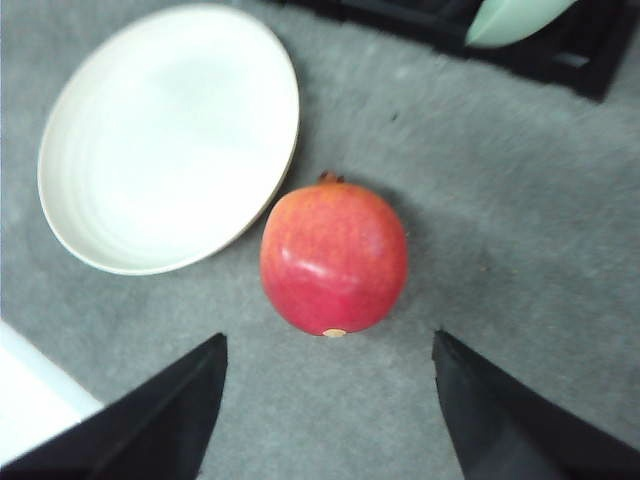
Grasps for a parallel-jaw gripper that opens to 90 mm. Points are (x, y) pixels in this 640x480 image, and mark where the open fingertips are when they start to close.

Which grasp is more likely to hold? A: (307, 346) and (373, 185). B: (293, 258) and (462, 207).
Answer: A

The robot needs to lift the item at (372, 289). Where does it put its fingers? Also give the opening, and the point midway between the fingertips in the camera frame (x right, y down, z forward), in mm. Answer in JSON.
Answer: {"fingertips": [[279, 330], [392, 194]], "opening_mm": 90, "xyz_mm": [4, 12, 230]}

